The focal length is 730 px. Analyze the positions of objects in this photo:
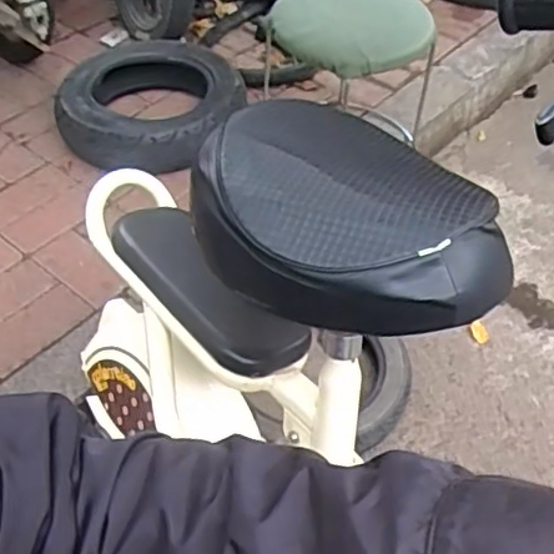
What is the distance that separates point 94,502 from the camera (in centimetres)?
30.7

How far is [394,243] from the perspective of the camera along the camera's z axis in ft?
1.815

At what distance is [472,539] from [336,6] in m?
1.208

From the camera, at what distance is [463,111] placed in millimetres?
1758

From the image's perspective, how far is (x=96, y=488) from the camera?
1.019 ft

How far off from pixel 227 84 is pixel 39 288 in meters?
0.575

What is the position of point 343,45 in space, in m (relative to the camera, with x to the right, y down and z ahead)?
(0.112, -0.390, 1.227)

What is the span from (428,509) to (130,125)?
1269mm

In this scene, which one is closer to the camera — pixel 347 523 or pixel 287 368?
pixel 347 523

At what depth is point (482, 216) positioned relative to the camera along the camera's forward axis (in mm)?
566

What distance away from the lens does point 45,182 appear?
143.4 centimetres

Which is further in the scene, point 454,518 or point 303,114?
point 303,114

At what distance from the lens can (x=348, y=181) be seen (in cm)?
60.0

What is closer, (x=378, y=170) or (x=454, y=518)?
(x=454, y=518)

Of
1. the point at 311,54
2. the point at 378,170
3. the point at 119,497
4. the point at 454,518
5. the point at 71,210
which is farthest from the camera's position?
the point at 71,210

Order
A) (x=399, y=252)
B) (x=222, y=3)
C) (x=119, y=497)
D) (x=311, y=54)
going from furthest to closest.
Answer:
(x=222, y=3), (x=311, y=54), (x=399, y=252), (x=119, y=497)

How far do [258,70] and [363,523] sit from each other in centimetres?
153.5

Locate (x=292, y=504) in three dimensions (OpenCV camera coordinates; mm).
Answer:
(6, 83, 266)

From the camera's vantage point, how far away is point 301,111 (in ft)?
2.189

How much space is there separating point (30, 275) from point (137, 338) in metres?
0.349

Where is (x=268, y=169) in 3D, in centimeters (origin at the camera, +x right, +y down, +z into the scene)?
(-0.7, -9.0, 60.9)

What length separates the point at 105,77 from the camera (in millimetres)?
1559

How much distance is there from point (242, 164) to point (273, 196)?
49 mm
